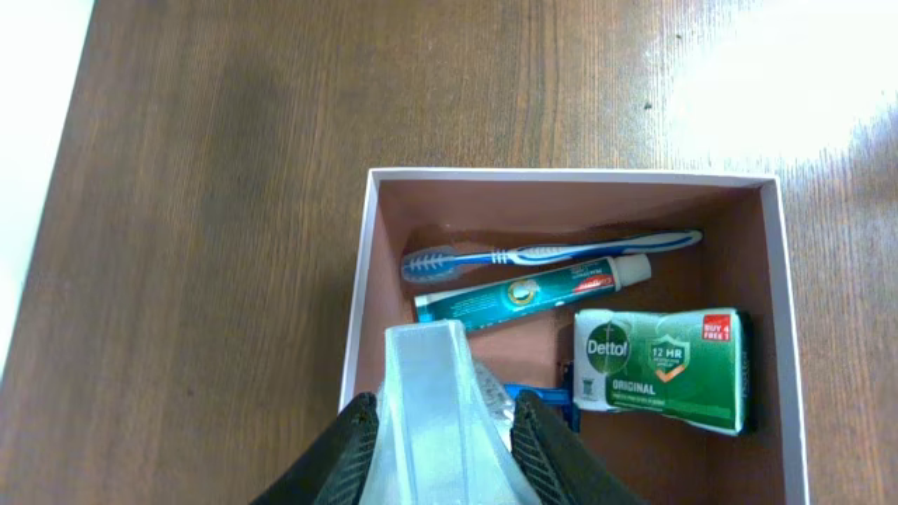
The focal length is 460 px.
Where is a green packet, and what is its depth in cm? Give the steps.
Location: (660, 362)
Edges: (574, 371), (747, 371)
Size in pixels = 747 − 574 = 173 px
Physical size ≈ 8.8 cm
Distance from the camera = focal length × physical size ÷ size in pixels = 460 × 8.8 ÷ 173 = 23.4 cm
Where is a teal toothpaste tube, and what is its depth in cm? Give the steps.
Location: (484, 306)
Edges: (419, 319), (650, 271)
Size in pixels = √((650 − 419)² + (319 − 271)²) = 236 px
Physical size ≈ 14.8 cm
Distance from the camera = focal length × physical size ÷ size in pixels = 460 × 14.8 ÷ 236 = 28.8 cm
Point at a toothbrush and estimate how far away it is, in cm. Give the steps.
Location: (431, 265)
Edges: (401, 269), (694, 230)
Size in pixels = √((694 − 401)² + (269 − 230)²) = 296 px
Physical size ≈ 18.7 cm
Distance from the camera = focal length × physical size ÷ size in pixels = 460 × 18.7 ÷ 296 = 29.1 cm
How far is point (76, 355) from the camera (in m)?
0.35
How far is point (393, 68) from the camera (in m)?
0.36
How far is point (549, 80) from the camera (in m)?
0.33
